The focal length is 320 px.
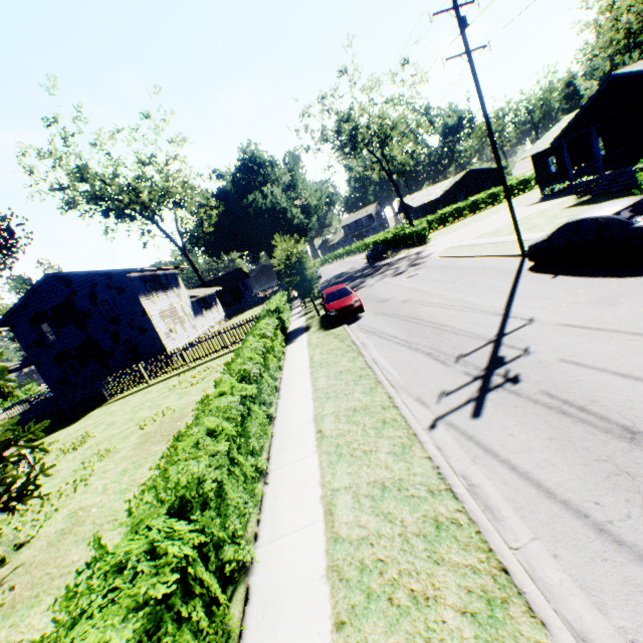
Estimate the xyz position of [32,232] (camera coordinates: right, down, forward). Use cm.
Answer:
(-2889, -889, 3216)

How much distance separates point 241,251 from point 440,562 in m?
58.3

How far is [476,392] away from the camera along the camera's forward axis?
662 centimetres

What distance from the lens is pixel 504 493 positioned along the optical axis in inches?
169

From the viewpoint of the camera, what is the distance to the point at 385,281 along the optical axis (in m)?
23.6

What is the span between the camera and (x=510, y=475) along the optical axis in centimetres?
450

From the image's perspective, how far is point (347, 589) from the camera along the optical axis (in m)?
3.82

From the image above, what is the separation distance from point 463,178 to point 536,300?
53.6 m

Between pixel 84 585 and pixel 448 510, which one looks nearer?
pixel 84 585

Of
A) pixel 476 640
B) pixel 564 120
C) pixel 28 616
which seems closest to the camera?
pixel 476 640

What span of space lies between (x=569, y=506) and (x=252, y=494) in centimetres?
465

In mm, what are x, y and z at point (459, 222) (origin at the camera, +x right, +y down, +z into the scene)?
(19363, -13871, 45062)

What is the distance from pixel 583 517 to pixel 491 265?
46.4ft

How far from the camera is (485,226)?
30.1 meters

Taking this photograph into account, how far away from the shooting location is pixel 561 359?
6512 mm

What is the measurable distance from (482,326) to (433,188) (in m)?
56.5

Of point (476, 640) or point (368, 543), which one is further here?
point (368, 543)

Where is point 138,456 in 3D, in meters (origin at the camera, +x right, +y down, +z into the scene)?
(-6.13, 4.52, 10.74)

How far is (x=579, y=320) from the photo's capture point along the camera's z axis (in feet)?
25.0

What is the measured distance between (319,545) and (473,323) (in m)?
7.88

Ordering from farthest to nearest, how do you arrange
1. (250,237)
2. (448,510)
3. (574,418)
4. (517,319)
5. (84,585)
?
1. (250,237)
2. (517,319)
3. (574,418)
4. (448,510)
5. (84,585)

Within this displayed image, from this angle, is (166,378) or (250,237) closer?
(166,378)

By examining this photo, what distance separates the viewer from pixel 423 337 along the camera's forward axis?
34.7ft
